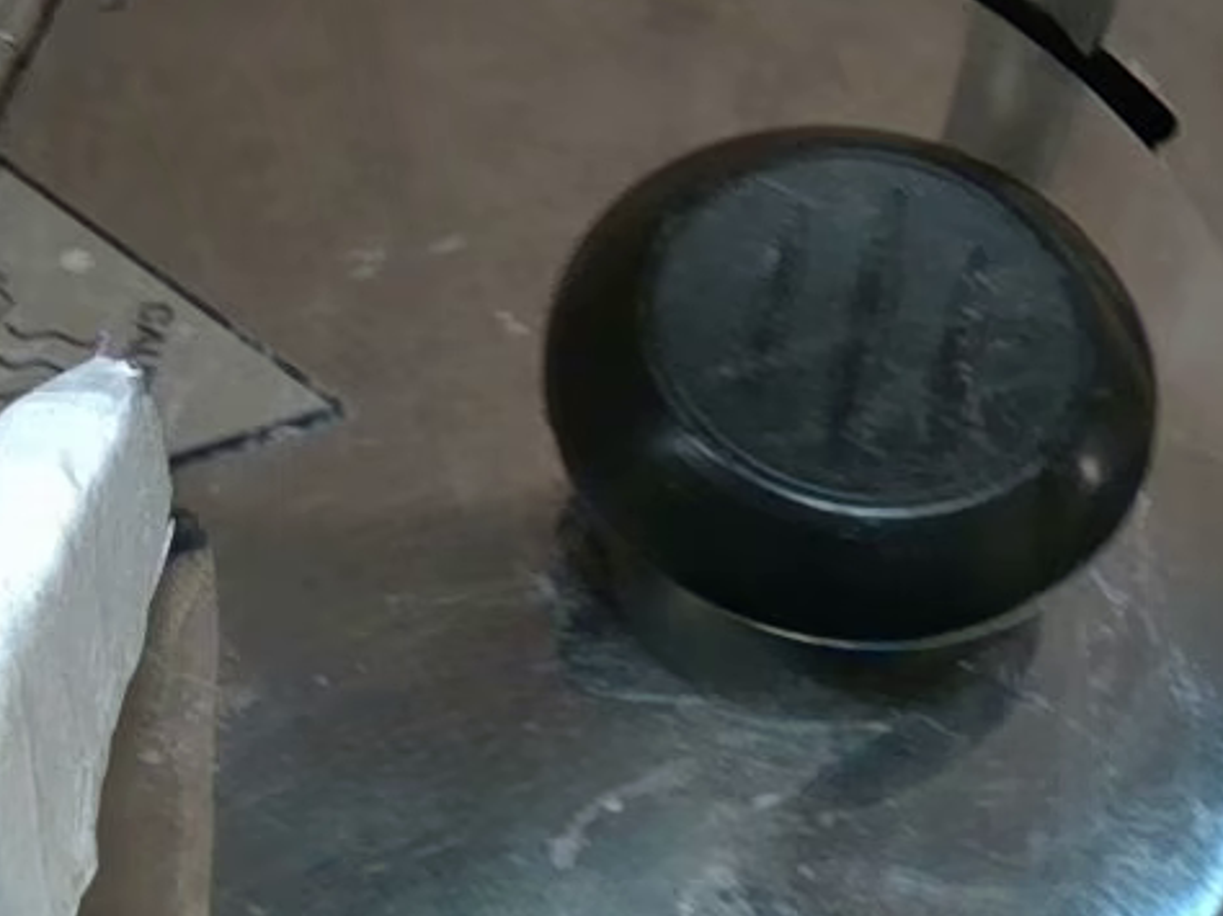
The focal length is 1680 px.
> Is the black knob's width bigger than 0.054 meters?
no
